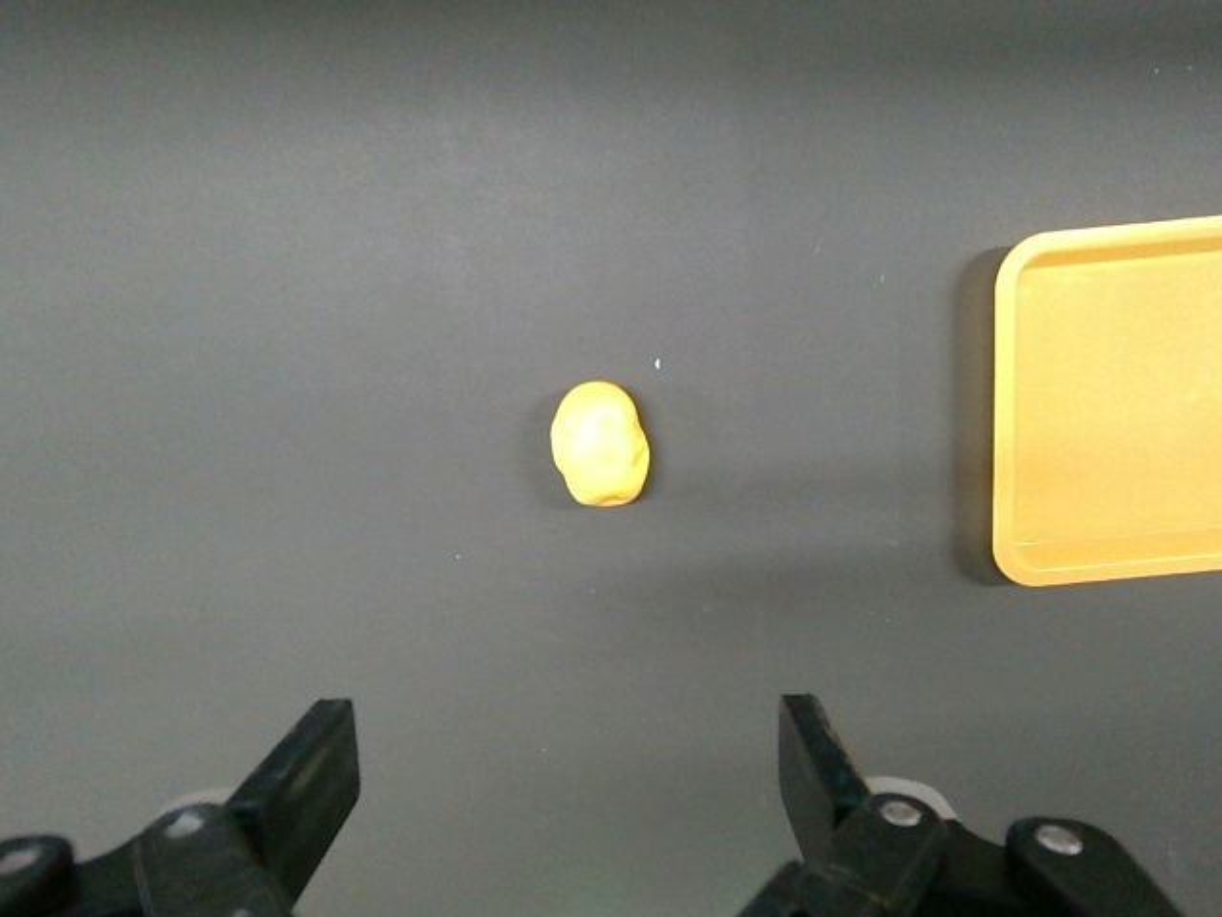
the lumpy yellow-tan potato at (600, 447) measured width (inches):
2.7
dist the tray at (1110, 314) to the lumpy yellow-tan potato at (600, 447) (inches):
15.6
